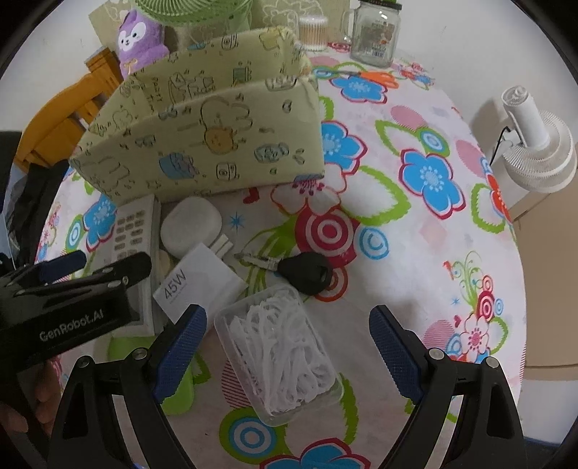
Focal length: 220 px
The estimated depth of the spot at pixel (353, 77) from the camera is 10.0 in.
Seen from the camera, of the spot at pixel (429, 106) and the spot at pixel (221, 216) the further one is the spot at pixel (429, 106).
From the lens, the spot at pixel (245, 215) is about 7.2 in away.
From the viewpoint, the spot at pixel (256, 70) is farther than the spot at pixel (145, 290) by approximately 2.2 in.
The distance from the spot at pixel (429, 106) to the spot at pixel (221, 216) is 12.8 in.
